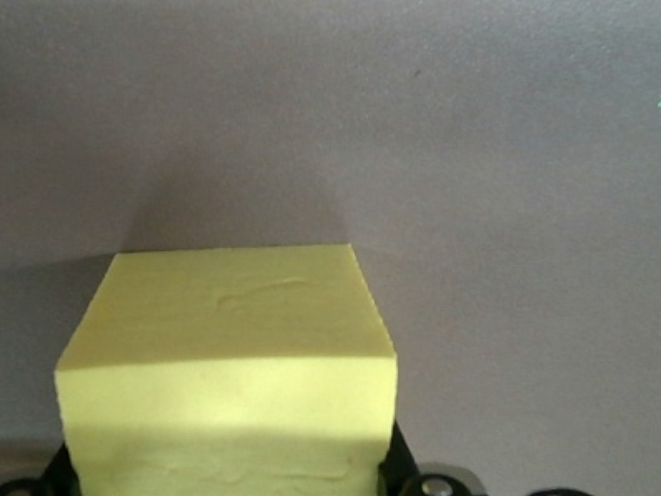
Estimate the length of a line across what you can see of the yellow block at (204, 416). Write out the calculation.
Physical size: about 6.0 cm
Opposite edges: (62, 416), (393, 416)
Size in pixels = 393 - 62 = 331 px
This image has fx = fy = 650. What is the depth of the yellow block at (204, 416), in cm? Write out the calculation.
Depth = focal length * physical size / size in pixels = 650 * 6.0 / 331 = 11.8 cm
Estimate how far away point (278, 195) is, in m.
0.167
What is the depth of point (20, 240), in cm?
16.8
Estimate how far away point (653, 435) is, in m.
0.192
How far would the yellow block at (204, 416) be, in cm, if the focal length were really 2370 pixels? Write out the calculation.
Depth = focal length * physical size / size in pixels = 2370 * 6.0 / 331 = 43.0 cm
